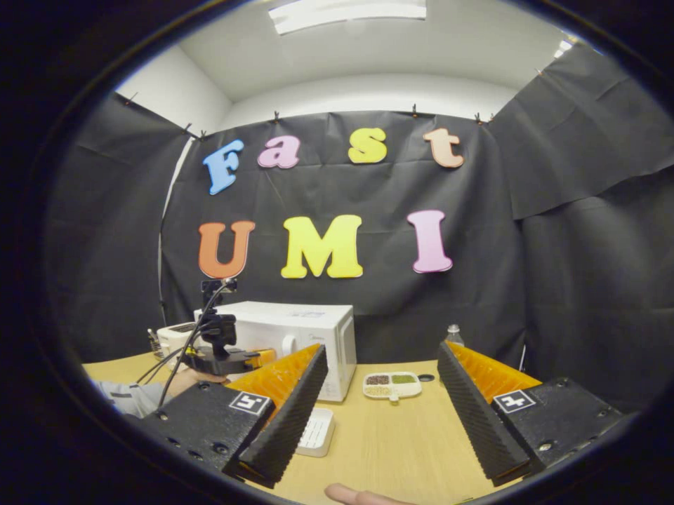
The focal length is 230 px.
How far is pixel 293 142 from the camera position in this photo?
3.545 ft

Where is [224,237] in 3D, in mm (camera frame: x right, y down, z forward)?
(-552, -83, 996)

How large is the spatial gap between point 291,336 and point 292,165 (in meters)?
0.932

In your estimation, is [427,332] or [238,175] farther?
[238,175]

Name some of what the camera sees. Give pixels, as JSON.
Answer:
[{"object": "white ribbed tray", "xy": [316, 431]}]

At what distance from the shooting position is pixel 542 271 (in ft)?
1.914

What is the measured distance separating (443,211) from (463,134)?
1.962 ft

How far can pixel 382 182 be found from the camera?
3.228 feet

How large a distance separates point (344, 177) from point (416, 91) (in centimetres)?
153.5

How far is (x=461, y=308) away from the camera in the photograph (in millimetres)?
804

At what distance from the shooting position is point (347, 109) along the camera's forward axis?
1.161m

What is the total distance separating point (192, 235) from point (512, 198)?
1.550 m

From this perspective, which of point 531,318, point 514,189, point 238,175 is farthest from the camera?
point 238,175

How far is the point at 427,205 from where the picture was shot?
919 mm

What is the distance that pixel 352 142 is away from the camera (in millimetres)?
1043

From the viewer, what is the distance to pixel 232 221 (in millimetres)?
1016

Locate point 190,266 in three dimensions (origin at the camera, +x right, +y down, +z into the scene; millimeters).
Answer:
(-729, 73, 936)
